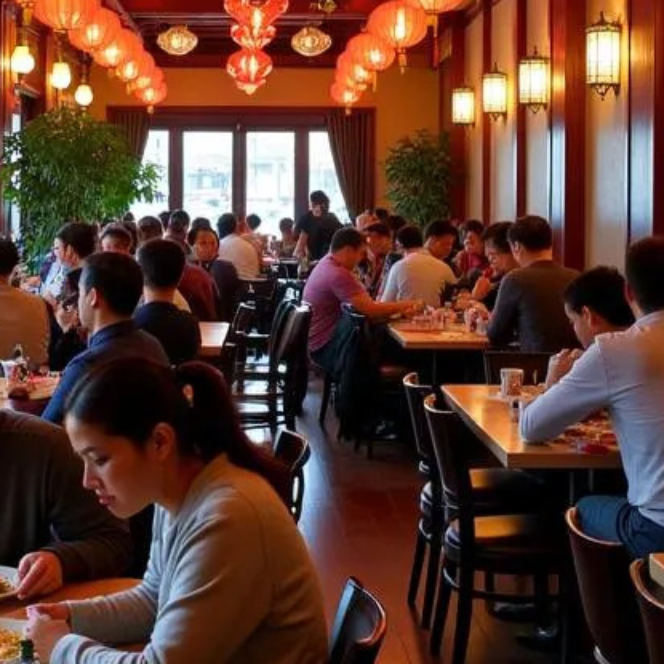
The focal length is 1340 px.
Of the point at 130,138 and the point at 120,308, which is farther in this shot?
the point at 130,138

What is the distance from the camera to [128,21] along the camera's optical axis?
1587cm

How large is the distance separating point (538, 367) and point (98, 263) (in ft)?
7.61

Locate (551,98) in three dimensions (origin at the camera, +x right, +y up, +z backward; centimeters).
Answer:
(159, 171, -993)

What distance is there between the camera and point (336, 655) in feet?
7.58

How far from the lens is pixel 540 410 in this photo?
13.2 feet

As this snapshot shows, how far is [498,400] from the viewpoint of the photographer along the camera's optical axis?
533cm

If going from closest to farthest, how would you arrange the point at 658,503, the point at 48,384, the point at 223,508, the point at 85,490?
the point at 223,508 → the point at 85,490 → the point at 658,503 → the point at 48,384

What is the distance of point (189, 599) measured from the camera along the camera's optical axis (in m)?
2.11

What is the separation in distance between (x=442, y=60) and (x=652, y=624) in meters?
13.2

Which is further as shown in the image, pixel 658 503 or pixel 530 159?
pixel 530 159

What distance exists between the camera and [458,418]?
450 cm

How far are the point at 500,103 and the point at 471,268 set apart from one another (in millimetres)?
1838

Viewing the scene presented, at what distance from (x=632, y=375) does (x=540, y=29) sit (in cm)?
730

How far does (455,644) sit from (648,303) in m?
1.36

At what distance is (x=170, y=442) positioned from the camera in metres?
2.22

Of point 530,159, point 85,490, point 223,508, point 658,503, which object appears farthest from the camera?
point 530,159

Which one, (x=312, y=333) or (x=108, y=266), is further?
(x=312, y=333)

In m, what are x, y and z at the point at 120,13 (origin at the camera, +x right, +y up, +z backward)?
(-2.45, 3.69, -15.22)

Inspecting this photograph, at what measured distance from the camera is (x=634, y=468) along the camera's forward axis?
390 cm

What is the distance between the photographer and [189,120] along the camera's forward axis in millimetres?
17846

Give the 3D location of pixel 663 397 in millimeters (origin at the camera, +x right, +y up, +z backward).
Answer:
(891, -175, -3751)

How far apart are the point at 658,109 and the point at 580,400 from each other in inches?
162
